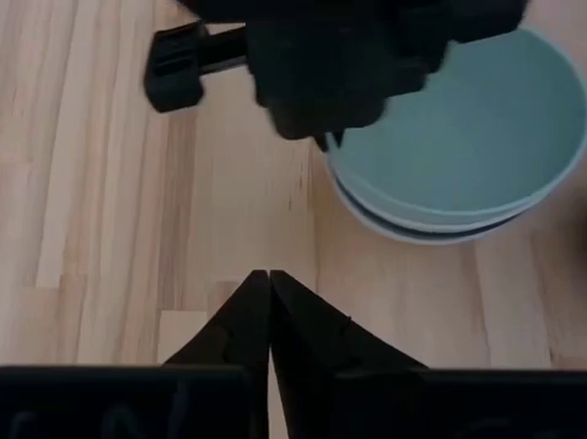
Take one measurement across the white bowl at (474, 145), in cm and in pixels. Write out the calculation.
Real size ≈ 13.8 cm
Edges: (375, 212), (573, 67)
Apparent size = √((573 − 375)² + (212 − 67)²) = 245 px
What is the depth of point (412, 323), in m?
0.330
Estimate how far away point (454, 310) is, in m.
0.330
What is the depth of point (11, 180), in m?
0.391
